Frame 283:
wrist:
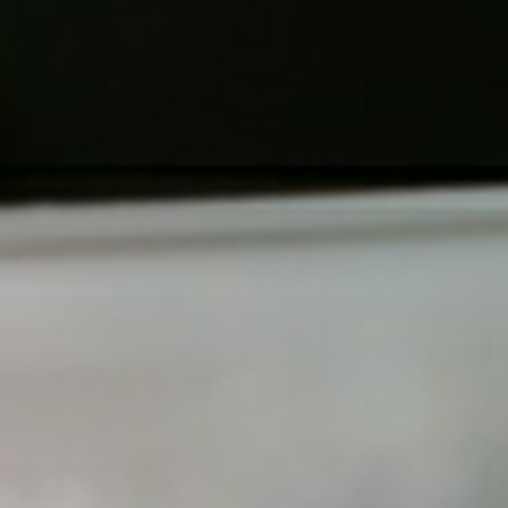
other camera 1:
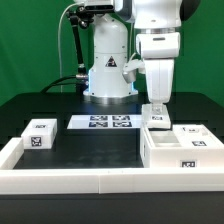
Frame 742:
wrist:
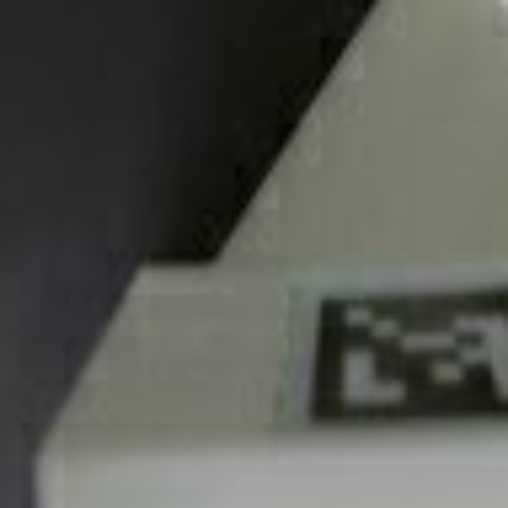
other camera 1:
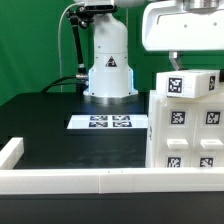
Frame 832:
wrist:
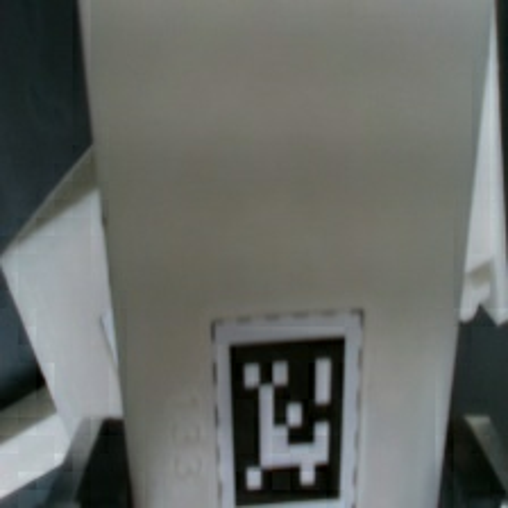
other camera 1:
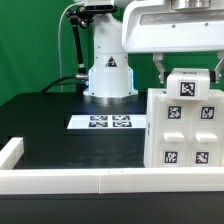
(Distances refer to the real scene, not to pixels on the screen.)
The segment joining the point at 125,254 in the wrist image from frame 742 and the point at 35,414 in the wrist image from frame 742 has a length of 38 mm.
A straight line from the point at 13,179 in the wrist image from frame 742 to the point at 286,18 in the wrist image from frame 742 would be 77 mm long.
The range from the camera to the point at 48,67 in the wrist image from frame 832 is 207 mm.
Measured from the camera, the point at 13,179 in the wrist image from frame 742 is 238 mm away.
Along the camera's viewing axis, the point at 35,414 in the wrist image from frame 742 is 249 mm out.
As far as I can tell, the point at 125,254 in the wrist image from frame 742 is 238 mm from the camera.
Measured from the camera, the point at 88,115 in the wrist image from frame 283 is 142 mm away.
